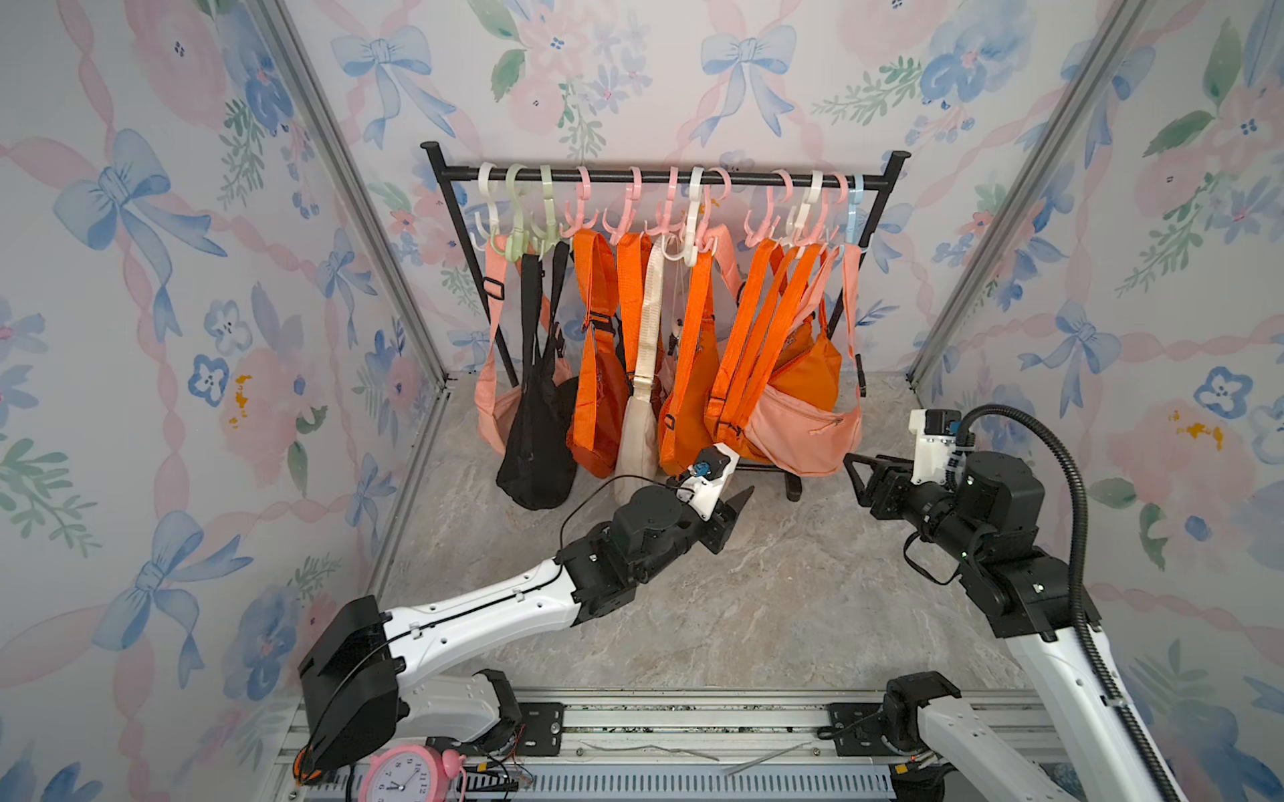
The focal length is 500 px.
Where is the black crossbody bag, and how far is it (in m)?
(536, 456), 0.843 m
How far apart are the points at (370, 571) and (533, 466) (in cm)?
43.1
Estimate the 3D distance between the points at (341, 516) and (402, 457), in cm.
26.9
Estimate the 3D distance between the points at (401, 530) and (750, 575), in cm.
68.7
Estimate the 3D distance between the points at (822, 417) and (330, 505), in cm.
89.8
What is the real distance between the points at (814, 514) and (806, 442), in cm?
15.3
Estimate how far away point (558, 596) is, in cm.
51.8
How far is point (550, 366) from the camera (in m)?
0.892
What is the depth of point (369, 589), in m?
0.949
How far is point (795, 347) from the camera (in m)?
0.929
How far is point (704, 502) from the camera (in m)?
0.612
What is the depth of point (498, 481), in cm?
90.5
